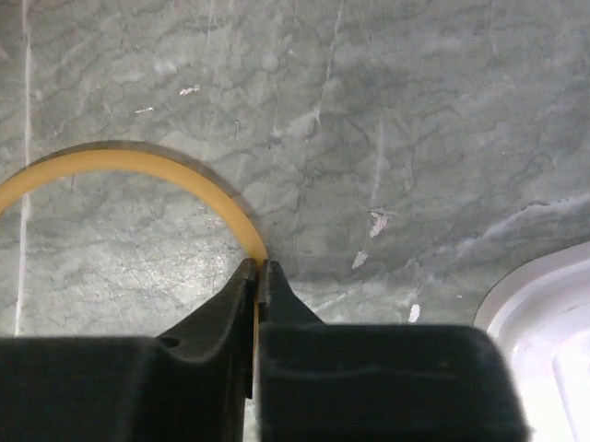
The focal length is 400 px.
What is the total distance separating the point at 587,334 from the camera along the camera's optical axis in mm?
139

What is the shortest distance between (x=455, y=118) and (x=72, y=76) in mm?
127

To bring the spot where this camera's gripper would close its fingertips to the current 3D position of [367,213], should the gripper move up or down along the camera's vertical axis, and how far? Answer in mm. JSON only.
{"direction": "up", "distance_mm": 21}

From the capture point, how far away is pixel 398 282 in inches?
5.97

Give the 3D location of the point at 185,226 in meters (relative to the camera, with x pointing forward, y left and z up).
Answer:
(0.147, 0.041, -0.002)

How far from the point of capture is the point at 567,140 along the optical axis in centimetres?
13.2

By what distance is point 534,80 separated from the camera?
12.6 cm

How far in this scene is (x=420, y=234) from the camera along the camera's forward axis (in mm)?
145

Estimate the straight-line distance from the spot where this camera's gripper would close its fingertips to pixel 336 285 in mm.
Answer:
29

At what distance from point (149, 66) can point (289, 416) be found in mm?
126

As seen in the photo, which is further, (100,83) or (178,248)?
(178,248)

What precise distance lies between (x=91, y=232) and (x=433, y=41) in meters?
0.136

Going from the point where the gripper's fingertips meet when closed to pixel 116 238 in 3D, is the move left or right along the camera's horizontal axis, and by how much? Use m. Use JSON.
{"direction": "left", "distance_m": 0.056}

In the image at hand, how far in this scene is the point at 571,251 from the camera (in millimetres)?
143

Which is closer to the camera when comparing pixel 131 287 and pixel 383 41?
pixel 383 41

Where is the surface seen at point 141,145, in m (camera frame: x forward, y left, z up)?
(0.136, 0.053, 0.026)

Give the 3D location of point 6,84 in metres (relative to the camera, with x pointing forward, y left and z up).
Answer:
(0.131, 0.098, 0.047)

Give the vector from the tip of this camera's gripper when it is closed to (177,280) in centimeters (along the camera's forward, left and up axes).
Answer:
(0.6, 3.4, -0.5)

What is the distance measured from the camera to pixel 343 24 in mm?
122

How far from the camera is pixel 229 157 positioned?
0.137m

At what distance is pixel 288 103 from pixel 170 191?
52 millimetres

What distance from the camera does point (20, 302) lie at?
6.37 inches

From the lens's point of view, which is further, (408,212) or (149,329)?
(149,329)

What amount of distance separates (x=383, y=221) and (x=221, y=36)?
0.082m

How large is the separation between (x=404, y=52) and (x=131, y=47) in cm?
8.6
